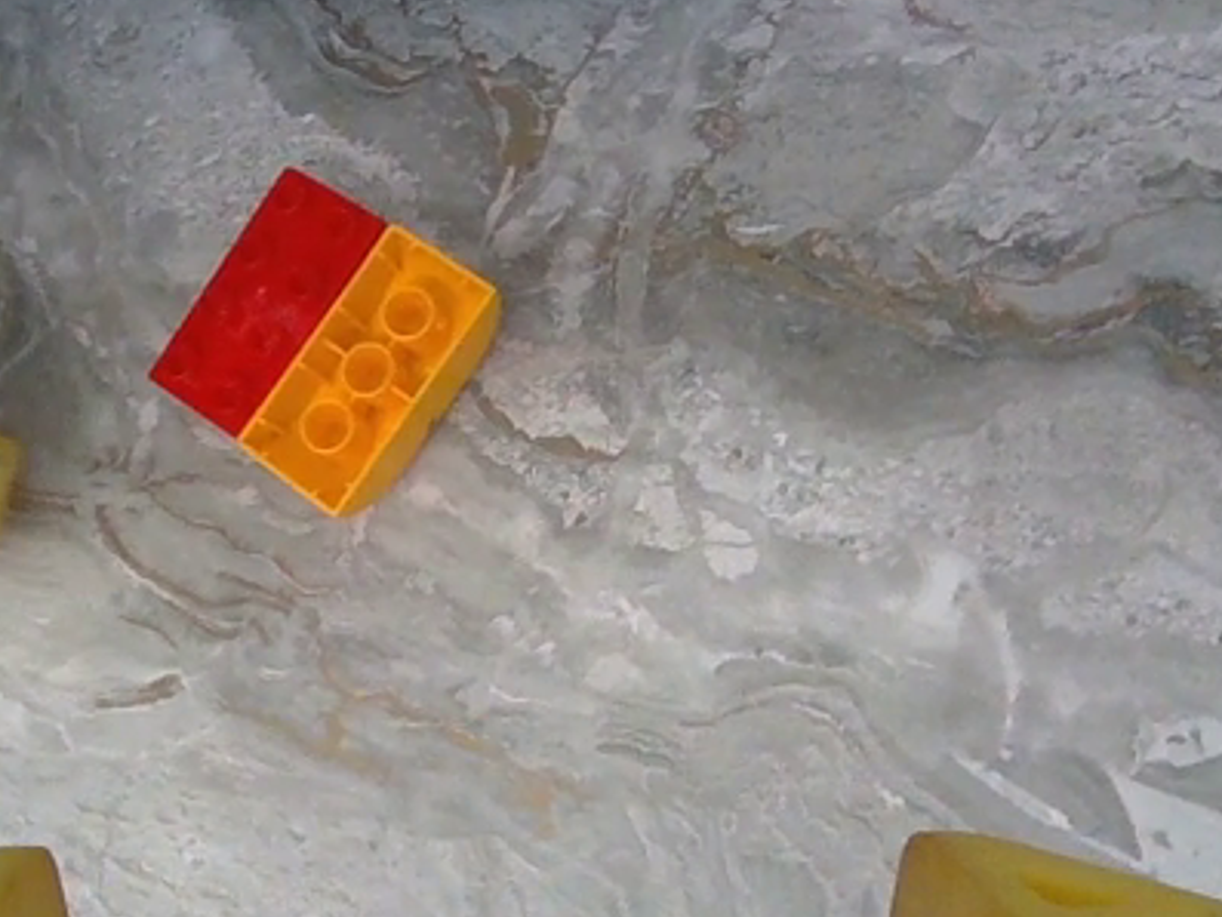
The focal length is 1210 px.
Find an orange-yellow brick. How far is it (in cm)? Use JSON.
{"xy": [407, 333], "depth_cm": 28.2}
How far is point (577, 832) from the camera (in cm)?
26.8
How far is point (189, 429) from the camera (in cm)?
31.2
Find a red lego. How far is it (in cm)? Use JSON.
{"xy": [303, 244], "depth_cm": 29.2}
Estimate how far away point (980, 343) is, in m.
0.267
